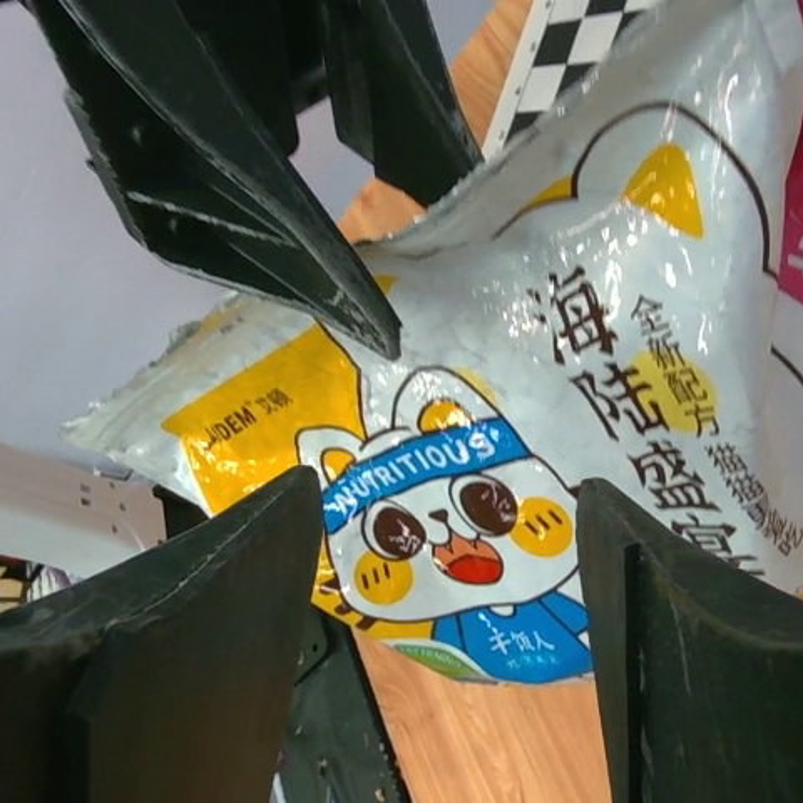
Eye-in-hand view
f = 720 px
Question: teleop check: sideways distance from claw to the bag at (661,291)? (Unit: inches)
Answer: right 2.0 in

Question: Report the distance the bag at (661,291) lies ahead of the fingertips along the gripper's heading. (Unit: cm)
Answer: roughly 4.6 cm

